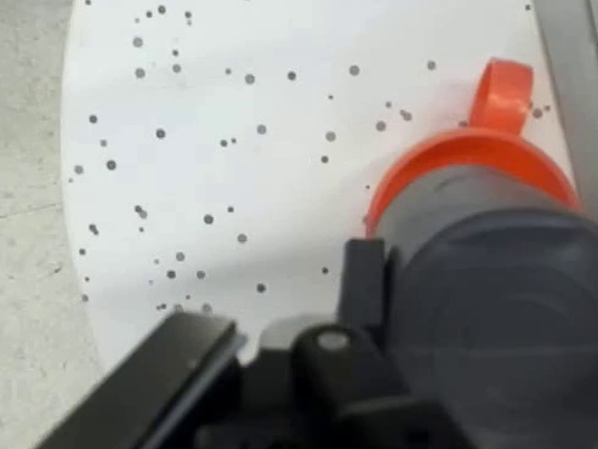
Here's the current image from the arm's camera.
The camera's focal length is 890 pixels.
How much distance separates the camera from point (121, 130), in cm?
28 centimetres
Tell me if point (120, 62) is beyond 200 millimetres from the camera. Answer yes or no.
Yes
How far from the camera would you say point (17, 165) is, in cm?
89 centimetres
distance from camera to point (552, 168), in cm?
24 centimetres
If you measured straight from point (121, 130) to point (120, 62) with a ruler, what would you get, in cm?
2 centimetres
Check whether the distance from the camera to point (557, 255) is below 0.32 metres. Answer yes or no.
Yes
